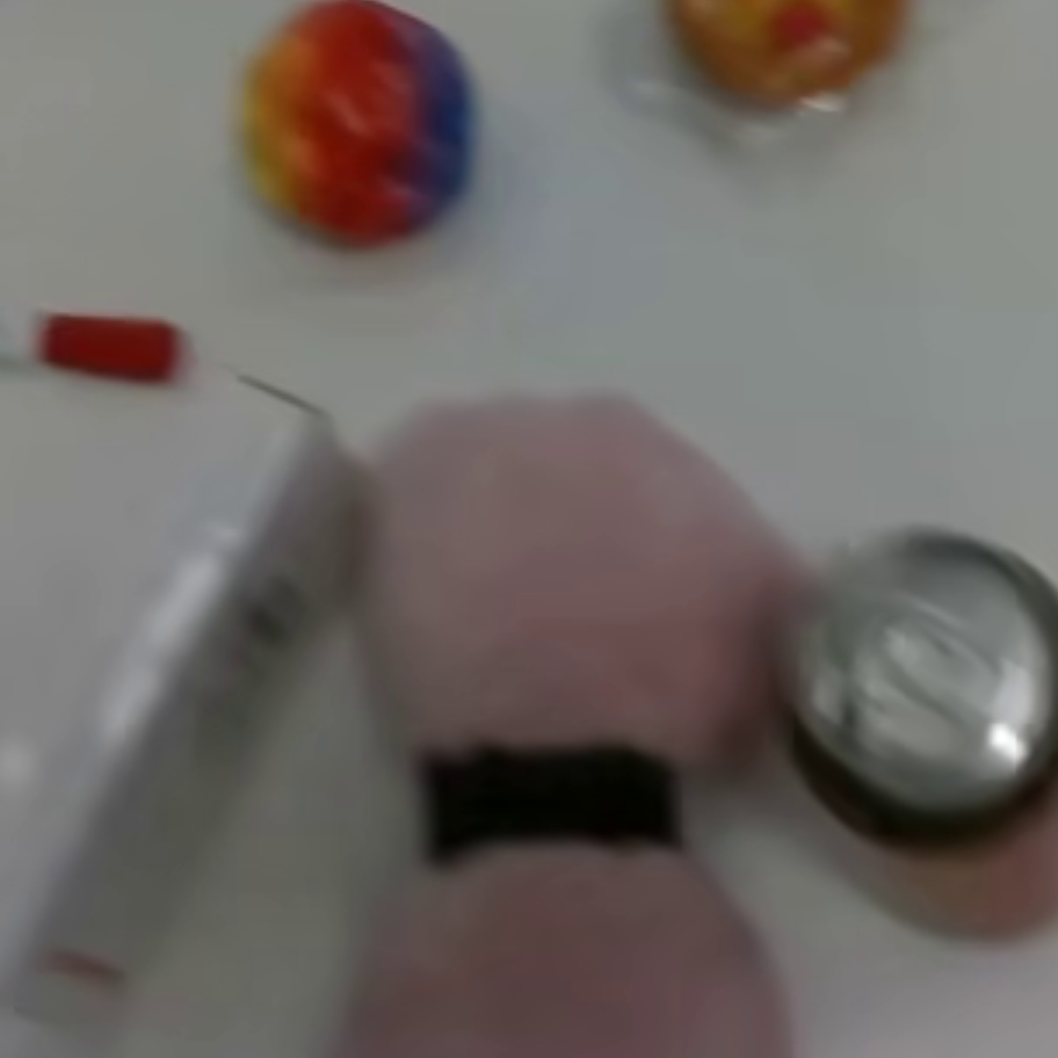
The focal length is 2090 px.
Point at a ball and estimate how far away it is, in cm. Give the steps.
Pixel: (356, 92)
Opposite edges: (245, 121), (471, 121)
Apparent size = 471 - 245 = 226 px
True size ≈ 6.2 cm
Depth = focal length · true size / apparent size = 2090 · 6.2 / 226 = 57.3 cm
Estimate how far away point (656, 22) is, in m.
0.640
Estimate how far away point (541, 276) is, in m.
0.596
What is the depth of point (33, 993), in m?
0.482
